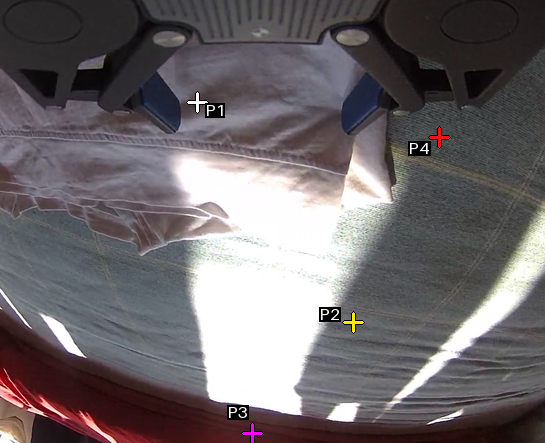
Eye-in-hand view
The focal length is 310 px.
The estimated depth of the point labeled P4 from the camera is sixteen centimetres.
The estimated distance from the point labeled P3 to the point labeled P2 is forty-nine centimetres.
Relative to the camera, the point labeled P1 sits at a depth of sixteen centimetres.
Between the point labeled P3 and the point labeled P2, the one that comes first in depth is the point labeled P2.
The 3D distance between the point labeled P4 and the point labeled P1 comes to fourteen centimetres.
